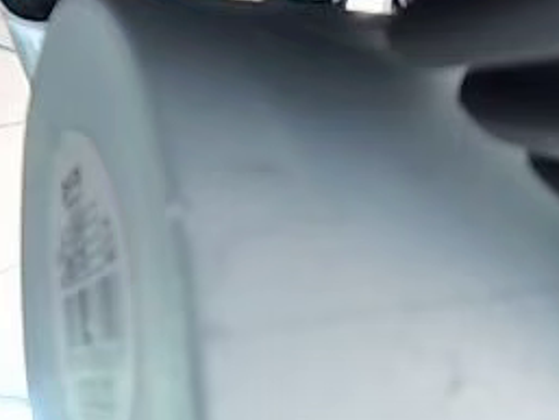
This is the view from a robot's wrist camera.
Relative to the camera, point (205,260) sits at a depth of 6.4 cm.
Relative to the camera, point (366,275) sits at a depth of 6.6 cm.
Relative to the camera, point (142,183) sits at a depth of 7.1 cm.
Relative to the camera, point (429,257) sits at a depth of 6.6 cm.
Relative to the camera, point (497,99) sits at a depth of 6.7 cm.
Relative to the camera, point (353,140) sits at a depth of 6.9 cm.
